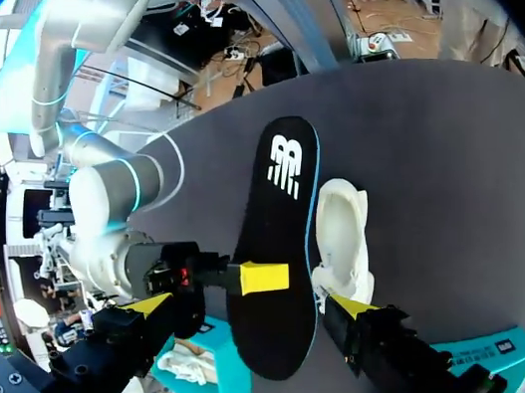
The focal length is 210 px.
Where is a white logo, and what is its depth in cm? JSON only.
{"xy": [286, 152], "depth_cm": 17.9}
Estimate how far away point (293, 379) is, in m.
0.432
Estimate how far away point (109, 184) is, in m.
0.247
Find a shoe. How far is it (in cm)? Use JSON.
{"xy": [344, 275], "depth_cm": 30.8}
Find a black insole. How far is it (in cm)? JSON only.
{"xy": [272, 322], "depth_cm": 17.5}
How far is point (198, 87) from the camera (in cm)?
177.1
